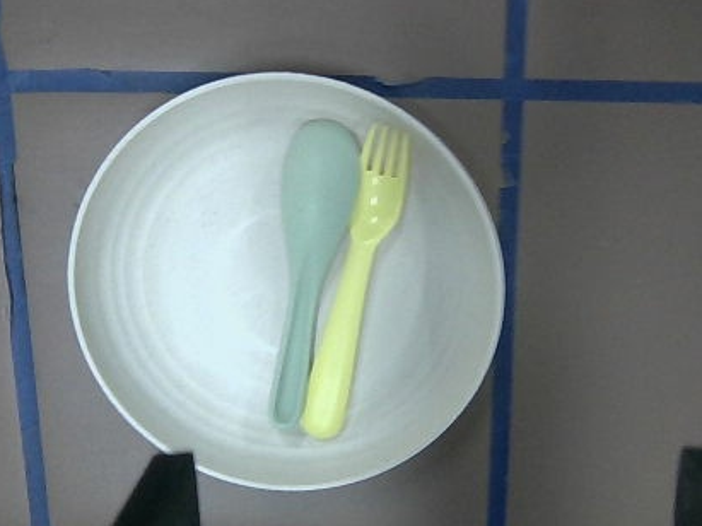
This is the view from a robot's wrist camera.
How long would a straight line from the spot at pixel (438, 446) to the spot at pixel (113, 291) be (m)? Roughly 0.187 metres
Give an estimate of the distance between the spot at pixel (349, 296) and the spot at pixel (620, 450). Answer in m. Roughly 0.173 metres
Estimate the camera's range to the spot at pixel (209, 64). Answer in m. Roughly 0.383 metres
What is the distance between the camera and the spot at pixel (349, 296) (m)? Roughly 0.389 metres
Give me the direct distance from the spot at pixel (14, 5) to the spot at pixel (209, 64). Answer in m. Roughly 0.092 metres
Is the spot at pixel (438, 446) in excess of 0.3 metres from the lens? Yes
What is the depth value of the spot at pixel (14, 5) (m)? Roughly 0.376 metres
depth of the spot at pixel (583, 402)
Answer in m. Roughly 0.420 metres
